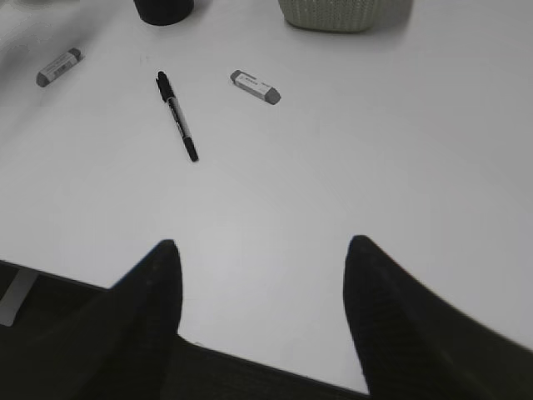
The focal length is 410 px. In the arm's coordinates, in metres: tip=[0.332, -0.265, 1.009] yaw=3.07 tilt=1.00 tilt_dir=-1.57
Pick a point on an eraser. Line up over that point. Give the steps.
Eraser: at (255, 87)
Spot straight below the gripper: (294, 378)
Gap right in the picture ≈ -0.028 m
Gap up in the picture ≈ 0.297 m
Picture right, in the arm's axes = (cos(yaw), sin(yaw)) = (cos(3.07), sin(3.07)) = (-0.997, 0.072)
Picture up, in the arm's axes = (-sin(yaw), cos(yaw)) = (-0.072, -0.997)
Move = gap right × picture right + gap up × picture up = -0.028 × (-0.997, 0.072) + 0.297 × (-0.072, -0.997) = (0.007, -0.298) m
New position = tip + move = (0.332, -0.265) + (0.007, -0.298) = (0.339, -0.563) m
Distance to move = √(0.007² + (-0.298)²) = 0.298 m
Lined up before the move (within 0.02 m)? 0.298 ≥ 0.02, so no
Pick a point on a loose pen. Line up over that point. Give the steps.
Loose pen: at (178, 114)
Spot straight below the gripper: (294, 378)
Gap right in the picture ≈ -0.113 m
Gap up in the picture ≈ 0.265 m
Picture right, in the arm's axes = (cos(yaw), sin(yaw)) = (cos(3.07), sin(3.07)) = (-0.997, 0.072)
Picture up, in the arm's axes = (-sin(yaw), cos(yaw)) = (-0.072, -0.997)
Move = gap right × picture right + gap up × picture up = -0.113 × (-0.997, 0.072) + 0.265 × (-0.072, -0.997) = (0.094, -0.272) m
New position = tip + move = (0.332, -0.265) + (0.094, -0.272) = (0.426, -0.537) m
Distance to move = √(0.094² + (-0.272)²) = 0.288 m
Lined up before the move (within 0.02 m)? 0.288 ≥ 0.02, so no
